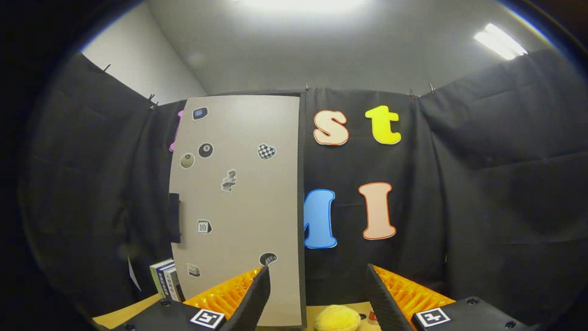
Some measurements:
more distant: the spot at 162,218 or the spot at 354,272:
The spot at 162,218.
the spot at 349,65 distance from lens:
74.8 inches.
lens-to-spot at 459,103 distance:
27.1 inches.
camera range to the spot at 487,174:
21.5 inches.
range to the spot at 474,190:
23.4 inches.
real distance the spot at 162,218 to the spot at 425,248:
49.9 inches.
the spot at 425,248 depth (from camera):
25.8 inches.
